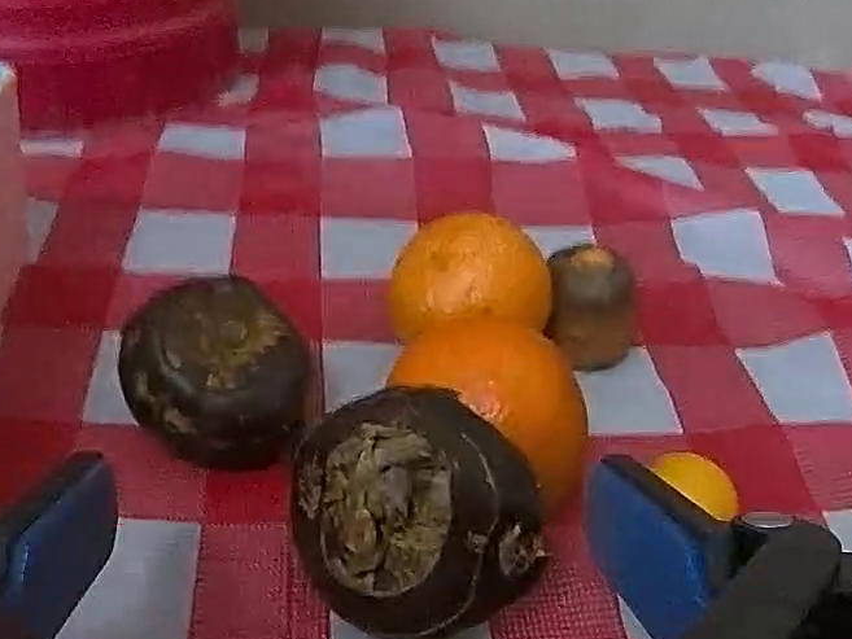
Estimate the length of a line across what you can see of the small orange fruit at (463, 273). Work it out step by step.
True size ≈ 3.6 cm
Opposite edges: (391, 280), (547, 267)
Size in the image = √((547 - 391)² + (280 - 267)²) = 157 px
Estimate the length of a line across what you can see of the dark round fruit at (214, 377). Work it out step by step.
True size ≈ 3.7 cm
Opposite edges: (158, 435), (280, 312)
Size in the image = √((280 - 158)² + (435 - 312)²) = 173 px
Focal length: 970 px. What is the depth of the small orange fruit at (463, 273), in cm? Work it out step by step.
Distance from the camera = focal length · true size / size in the image = 970 · 3.6 / 157 = 22.2 cm
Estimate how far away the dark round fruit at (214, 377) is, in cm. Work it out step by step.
Distance from the camera = focal length · true size / size in the image = 970 · 3.7 / 173 = 20.7 cm
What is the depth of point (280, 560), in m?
0.177
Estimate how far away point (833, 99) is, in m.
0.421
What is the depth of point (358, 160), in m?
0.316
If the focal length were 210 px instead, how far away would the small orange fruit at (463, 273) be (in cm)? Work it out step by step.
Distance from the camera = focal length · true size / size in the image = 210 · 3.6 / 157 = 4.8 cm
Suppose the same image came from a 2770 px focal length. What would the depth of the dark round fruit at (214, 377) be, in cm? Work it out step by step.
Distance from the camera = focal length · true size / size in the image = 2770 · 3.7 / 173 = 59.2 cm
